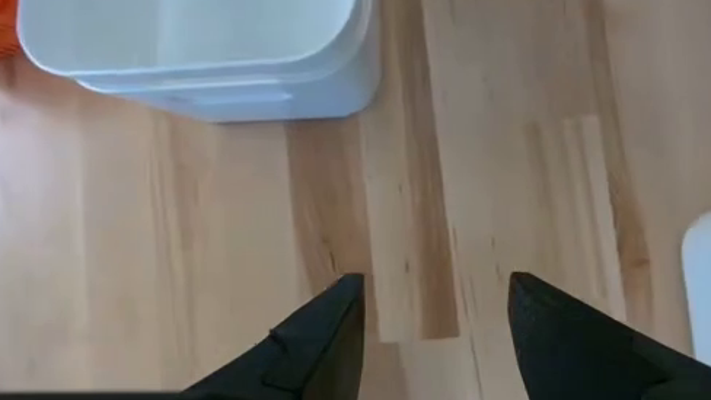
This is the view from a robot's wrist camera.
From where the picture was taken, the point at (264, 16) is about 0.297 metres away.
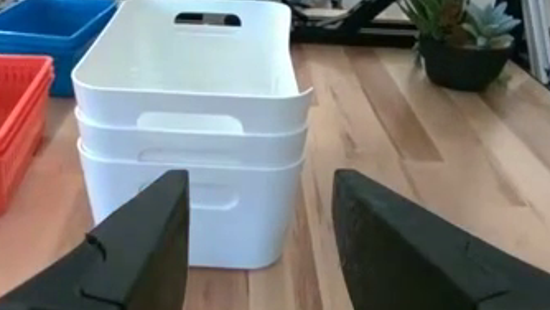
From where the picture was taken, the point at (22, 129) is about 0.386 metres away.
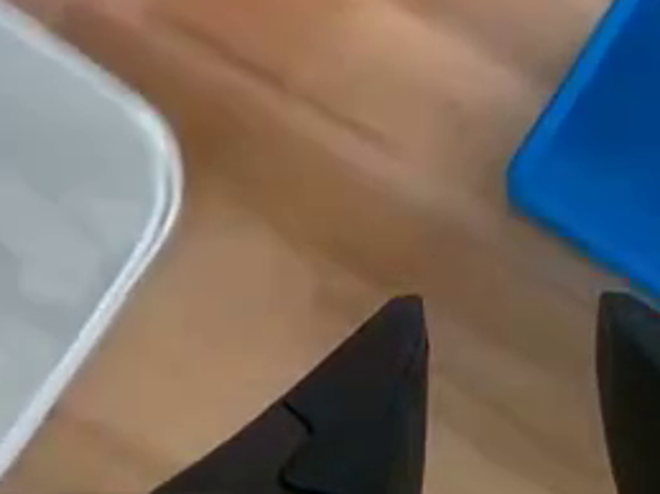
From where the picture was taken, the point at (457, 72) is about 0.287 metres away.
